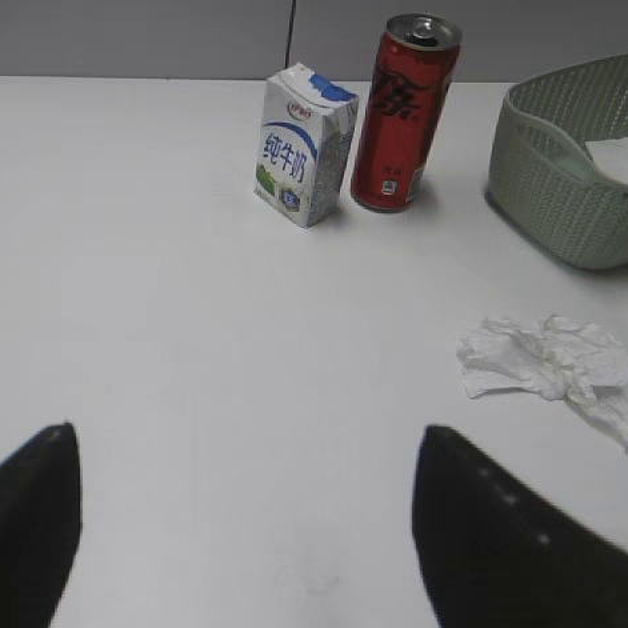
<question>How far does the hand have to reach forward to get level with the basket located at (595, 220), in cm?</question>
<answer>about 34.4 cm</answer>
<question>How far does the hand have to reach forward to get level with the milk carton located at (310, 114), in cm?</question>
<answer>about 36.1 cm</answer>
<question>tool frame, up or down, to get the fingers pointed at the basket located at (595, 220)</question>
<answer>down</answer>
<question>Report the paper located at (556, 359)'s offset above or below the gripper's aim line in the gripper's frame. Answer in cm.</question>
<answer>11.5 cm down</answer>
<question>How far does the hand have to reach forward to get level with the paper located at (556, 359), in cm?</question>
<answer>about 28.0 cm</answer>
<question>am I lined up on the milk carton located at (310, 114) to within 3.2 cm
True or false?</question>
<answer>false</answer>
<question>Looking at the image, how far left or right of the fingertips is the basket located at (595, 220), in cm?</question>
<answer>24.5 cm to the right</answer>
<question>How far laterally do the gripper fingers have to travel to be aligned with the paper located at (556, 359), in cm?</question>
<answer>20.3 cm to the right</answer>
